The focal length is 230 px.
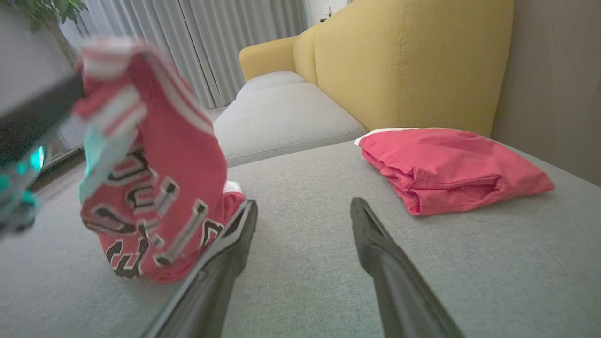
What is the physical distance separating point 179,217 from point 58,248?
0.878 ft

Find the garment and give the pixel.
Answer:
(164,188)

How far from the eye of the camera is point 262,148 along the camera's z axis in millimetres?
620

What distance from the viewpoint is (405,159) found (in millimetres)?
274

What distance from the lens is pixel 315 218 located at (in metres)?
0.261

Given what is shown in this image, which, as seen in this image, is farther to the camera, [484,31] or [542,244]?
[484,31]

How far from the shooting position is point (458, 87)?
0.548 metres

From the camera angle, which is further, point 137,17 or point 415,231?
point 137,17

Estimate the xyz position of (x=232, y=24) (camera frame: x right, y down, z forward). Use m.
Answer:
(-0.917, -2.180, 3.032)

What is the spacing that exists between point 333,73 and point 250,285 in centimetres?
105.5

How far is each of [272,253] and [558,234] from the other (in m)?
0.263

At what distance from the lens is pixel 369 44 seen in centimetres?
61.8

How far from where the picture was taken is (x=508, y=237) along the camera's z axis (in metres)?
0.203

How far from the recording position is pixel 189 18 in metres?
2.953

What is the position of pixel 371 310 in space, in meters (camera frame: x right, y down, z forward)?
(0.053, 0.092, 0.173)

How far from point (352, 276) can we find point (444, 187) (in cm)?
13.4

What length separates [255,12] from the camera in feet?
9.831

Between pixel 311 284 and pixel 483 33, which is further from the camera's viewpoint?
pixel 483 33
